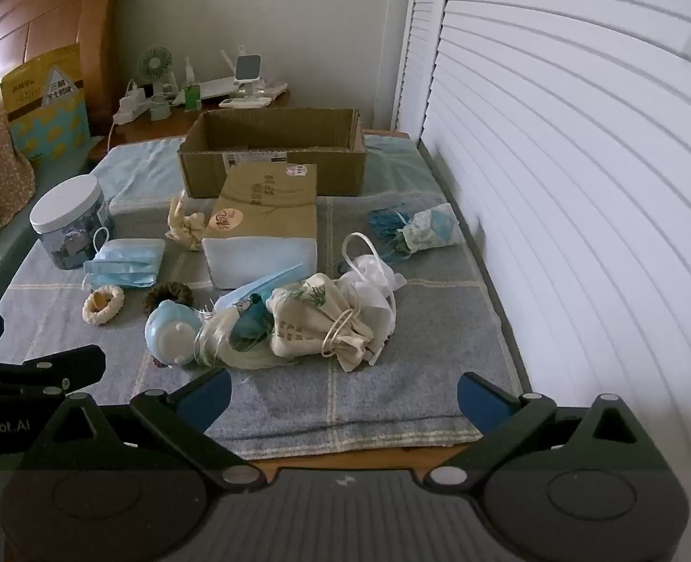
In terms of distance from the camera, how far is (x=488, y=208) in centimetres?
35.9

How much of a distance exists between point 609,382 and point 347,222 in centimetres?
30.2

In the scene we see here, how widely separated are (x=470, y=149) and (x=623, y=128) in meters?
0.257

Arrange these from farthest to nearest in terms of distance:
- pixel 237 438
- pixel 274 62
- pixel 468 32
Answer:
pixel 274 62 → pixel 468 32 → pixel 237 438

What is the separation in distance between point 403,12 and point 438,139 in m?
0.618

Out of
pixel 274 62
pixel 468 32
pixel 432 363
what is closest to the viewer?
pixel 432 363

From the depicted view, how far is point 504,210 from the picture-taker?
1.070 feet

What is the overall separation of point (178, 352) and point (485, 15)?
478mm

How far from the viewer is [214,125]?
46.1 cm

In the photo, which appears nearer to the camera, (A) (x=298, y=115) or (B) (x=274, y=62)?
(A) (x=298, y=115)

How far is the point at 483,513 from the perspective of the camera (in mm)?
42

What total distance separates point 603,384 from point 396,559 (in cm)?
21.7

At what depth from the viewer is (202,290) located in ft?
1.001

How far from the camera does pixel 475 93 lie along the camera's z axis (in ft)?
1.227

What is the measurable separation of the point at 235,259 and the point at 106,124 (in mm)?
891

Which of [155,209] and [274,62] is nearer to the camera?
[155,209]

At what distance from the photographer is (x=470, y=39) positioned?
0.366 metres

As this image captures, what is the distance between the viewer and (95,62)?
64.2 centimetres

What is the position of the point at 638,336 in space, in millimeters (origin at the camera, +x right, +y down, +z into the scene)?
(171, 31, 150)

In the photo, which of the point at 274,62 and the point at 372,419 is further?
the point at 274,62

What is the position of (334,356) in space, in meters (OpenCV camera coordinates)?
(-0.009, 0.058, 0.269)

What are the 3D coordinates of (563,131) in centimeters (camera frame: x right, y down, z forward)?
(16.9, -11.8, 21.8)

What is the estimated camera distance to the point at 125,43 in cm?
76.7
